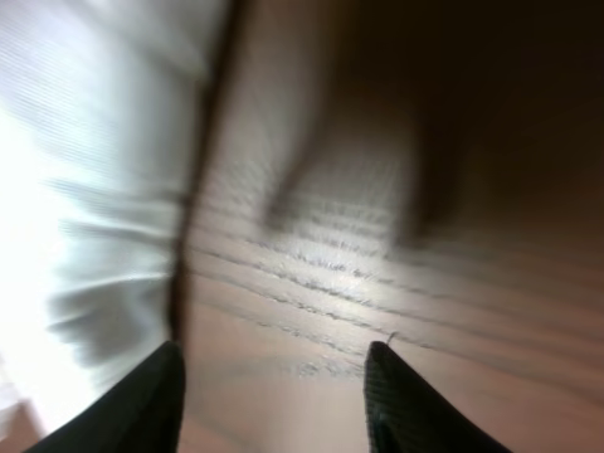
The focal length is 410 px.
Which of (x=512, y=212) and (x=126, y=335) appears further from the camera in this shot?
(x=126, y=335)

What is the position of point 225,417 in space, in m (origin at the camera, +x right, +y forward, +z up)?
(-0.031, 0.163, -0.077)

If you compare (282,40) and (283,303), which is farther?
(283,303)

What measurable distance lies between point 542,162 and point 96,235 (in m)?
0.119

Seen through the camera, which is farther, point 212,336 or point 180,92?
point 212,336

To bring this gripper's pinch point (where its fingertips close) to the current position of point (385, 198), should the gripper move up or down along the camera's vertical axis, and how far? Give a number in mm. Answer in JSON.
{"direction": "up", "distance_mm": 42}

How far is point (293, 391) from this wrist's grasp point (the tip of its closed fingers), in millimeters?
57

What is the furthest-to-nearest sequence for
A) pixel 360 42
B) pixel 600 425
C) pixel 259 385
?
pixel 259 385
pixel 600 425
pixel 360 42

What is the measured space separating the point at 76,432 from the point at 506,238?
0.099m

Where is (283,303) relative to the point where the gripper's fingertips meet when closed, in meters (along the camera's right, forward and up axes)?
(0.000, 0.035, 0.010)

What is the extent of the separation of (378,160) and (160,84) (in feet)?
0.188

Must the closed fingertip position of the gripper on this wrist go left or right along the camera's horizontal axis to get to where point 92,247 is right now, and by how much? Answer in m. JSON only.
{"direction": "left", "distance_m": 0.057}

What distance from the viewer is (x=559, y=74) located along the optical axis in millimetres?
86

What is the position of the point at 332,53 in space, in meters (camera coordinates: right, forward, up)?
(0.007, 0.093, 0.039)

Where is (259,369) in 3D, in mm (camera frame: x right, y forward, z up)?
(-15, 145, -51)

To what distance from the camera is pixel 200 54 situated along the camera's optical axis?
0.325 ft

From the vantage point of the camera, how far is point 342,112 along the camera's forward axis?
0.098 m

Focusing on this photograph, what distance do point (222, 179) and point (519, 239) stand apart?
78 millimetres

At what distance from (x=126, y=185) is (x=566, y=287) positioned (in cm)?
11.9

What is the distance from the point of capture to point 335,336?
0.130 metres

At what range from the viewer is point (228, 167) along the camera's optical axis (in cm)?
11.2

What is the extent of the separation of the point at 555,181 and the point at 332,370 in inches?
3.38

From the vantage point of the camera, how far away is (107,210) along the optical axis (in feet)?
0.377

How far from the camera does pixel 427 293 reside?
11.6cm

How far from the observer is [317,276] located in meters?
0.122

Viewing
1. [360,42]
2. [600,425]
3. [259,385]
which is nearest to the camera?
[360,42]

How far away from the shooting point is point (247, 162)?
110 mm
